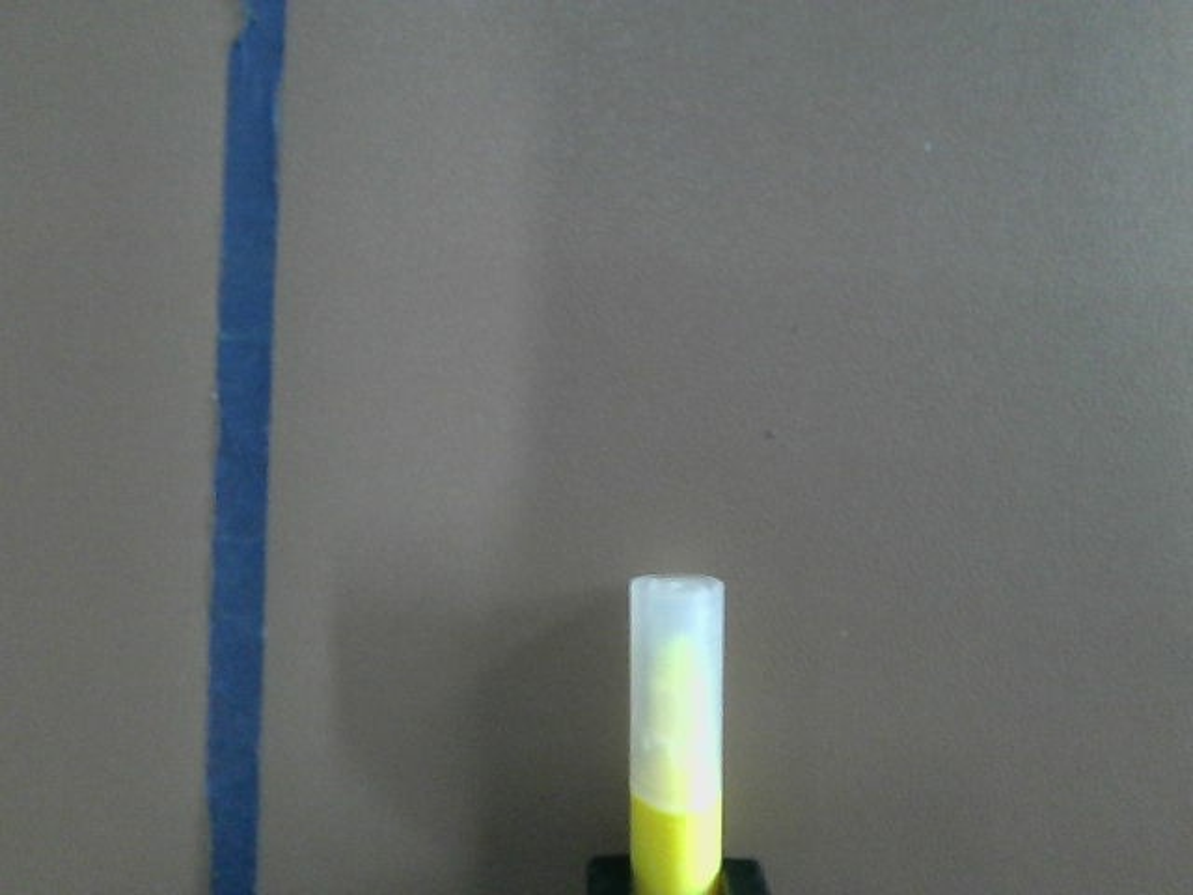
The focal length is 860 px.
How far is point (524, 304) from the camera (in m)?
0.152
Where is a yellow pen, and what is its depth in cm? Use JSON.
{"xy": [677, 610], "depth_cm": 13.1}
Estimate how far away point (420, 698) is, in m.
0.156
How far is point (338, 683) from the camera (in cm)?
15.6
